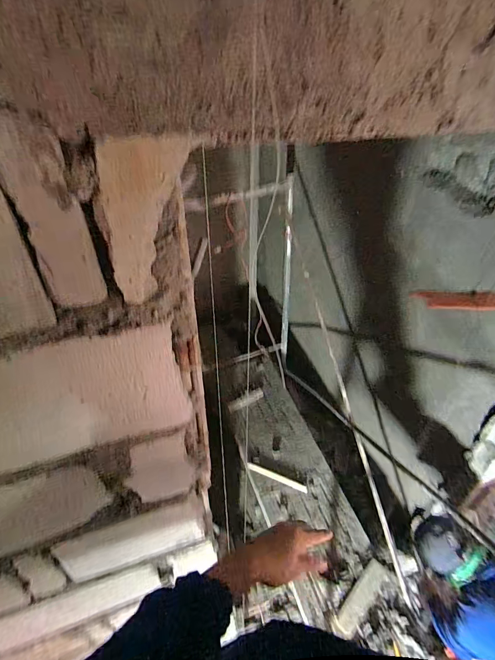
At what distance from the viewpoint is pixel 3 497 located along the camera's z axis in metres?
0.511

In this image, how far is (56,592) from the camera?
2.395ft

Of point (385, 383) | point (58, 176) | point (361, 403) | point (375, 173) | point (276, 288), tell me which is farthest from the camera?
point (276, 288)

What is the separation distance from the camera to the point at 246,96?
29.8cm

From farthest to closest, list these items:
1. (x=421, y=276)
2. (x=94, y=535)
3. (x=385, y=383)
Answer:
(x=385, y=383) > (x=421, y=276) > (x=94, y=535)

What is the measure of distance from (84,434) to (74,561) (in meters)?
0.379

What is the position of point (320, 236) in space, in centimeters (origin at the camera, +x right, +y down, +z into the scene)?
(42.9, -55.4, 210.2)

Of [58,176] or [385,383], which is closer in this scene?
[58,176]

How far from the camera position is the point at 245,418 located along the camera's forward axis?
2.089 meters

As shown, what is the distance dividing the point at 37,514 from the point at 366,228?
1683 millimetres

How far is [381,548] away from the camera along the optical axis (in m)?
1.931

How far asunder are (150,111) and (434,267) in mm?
1375

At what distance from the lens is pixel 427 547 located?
1.217 m

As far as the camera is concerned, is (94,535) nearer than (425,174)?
Yes

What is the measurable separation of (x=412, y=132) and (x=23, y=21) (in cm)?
34.3

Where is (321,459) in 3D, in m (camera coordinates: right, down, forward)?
(0.391, 0.681, 1.869)

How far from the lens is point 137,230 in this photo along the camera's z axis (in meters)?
0.341

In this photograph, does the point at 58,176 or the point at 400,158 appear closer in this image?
the point at 58,176

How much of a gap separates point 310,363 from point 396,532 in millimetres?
1110

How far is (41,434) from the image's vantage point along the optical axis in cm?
46.2

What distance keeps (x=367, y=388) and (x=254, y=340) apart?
798 millimetres

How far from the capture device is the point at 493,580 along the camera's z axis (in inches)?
41.88

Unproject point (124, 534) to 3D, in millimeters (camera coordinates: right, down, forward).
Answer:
(-244, 406, 708)
